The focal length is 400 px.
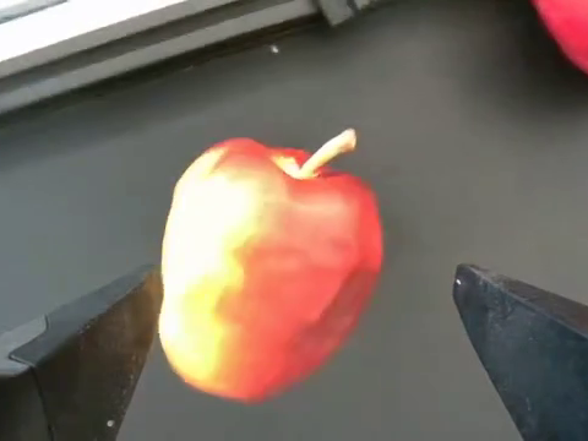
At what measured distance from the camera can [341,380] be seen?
0.712 ft

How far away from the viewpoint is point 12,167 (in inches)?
8.40

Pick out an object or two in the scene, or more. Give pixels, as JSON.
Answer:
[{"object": "orange-red apple", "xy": [263, 265]}]

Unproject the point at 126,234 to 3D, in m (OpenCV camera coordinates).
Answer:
(-0.092, 0.008, 0.215)

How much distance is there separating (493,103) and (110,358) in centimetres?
20.2

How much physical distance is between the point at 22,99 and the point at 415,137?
20.0 centimetres

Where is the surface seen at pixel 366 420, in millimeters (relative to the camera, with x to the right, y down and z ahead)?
(40, 110, 218)

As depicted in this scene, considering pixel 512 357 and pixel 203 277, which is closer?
pixel 512 357

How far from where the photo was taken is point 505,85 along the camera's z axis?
20.0 cm

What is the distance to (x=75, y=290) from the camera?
219mm

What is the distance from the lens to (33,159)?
213 millimetres

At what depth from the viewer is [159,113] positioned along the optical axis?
0.683 feet

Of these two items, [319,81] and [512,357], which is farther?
[319,81]

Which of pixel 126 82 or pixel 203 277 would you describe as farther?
pixel 126 82

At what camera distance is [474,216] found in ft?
0.677

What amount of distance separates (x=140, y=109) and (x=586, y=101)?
22.5 cm

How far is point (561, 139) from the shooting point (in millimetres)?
201

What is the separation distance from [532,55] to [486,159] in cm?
5.4
